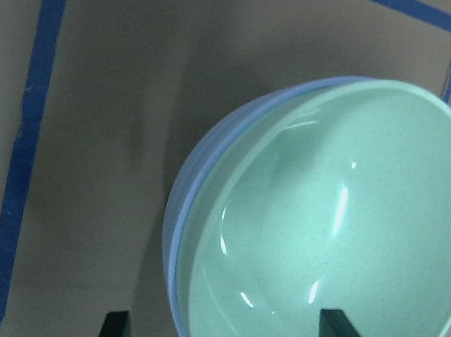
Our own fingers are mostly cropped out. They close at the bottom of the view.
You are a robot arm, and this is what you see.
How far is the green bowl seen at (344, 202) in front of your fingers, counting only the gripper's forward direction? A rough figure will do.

For the fingertips to be even with the green bowl seen at (344, 202), the arm must advance 11cm.

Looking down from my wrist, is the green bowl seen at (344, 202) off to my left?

No

